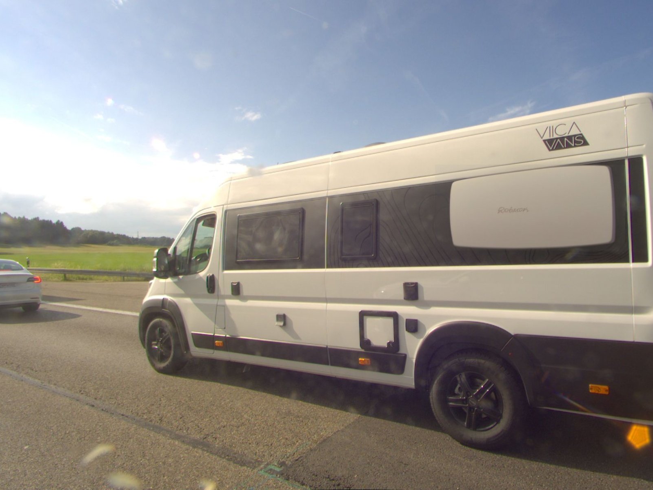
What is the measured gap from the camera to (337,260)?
3730mm

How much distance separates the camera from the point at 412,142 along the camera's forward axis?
3.48 m

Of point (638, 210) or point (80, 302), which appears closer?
point (638, 210)

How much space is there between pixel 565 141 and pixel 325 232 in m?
2.10

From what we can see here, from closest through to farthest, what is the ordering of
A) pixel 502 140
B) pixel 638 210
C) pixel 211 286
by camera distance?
pixel 638 210
pixel 502 140
pixel 211 286

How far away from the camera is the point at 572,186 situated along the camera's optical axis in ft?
8.69

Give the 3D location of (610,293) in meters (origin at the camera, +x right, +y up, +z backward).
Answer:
(1.86, -0.30, -2.50)

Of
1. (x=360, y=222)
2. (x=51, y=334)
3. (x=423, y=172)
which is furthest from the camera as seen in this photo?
(x=51, y=334)

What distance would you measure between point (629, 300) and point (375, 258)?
1895 millimetres

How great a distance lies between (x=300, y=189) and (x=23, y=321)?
8.85 m

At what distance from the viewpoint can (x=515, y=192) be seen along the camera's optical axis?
2.89 meters

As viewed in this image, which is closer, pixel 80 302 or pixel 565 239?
pixel 565 239

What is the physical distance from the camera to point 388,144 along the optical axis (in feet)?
11.9

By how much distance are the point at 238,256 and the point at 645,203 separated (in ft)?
12.0

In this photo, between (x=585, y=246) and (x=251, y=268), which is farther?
(x=251, y=268)

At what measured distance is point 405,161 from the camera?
3.46 m

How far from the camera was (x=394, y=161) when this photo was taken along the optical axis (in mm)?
3510

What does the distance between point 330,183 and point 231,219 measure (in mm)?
1350

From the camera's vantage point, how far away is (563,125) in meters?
2.78

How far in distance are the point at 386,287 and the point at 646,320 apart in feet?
5.99

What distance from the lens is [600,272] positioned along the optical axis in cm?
254

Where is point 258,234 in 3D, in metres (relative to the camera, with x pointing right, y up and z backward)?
(-0.81, 0.11, -4.86)

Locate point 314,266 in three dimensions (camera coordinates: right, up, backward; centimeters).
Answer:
(-12, -20, -390)
